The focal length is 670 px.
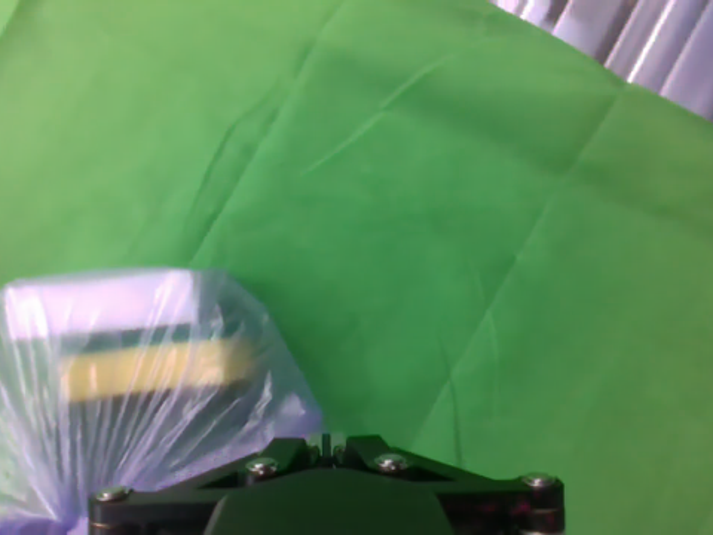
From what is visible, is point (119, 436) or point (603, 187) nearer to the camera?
point (119, 436)

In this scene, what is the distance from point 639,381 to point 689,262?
82mm

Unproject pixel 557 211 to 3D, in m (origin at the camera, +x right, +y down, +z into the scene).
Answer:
(0.128, -0.036, 0.431)

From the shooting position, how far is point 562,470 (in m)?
0.426

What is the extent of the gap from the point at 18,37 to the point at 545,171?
1.148 ft

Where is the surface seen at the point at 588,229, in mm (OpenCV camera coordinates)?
(148, -24, 431)

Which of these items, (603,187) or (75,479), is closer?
(75,479)

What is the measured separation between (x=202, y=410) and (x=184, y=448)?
0.019m

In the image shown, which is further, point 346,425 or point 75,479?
point 346,425

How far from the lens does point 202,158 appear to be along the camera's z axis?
429mm

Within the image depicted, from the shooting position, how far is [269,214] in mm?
428

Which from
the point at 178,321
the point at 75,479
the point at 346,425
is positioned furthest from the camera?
the point at 346,425

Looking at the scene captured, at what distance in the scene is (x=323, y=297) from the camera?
42.7 centimetres

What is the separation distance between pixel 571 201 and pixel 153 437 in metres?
0.287

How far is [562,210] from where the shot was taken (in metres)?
0.431

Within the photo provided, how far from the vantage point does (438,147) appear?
1.416ft

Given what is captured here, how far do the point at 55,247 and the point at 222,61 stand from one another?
0.524ft

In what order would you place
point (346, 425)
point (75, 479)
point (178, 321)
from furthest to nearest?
point (346, 425)
point (178, 321)
point (75, 479)

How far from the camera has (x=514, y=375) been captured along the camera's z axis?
42.7 centimetres

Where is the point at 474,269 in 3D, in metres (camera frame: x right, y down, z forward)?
(0.075, 0.001, 0.429)

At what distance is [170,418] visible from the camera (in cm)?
33.3

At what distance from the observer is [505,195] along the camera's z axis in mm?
431

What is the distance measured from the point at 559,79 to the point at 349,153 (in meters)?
0.142
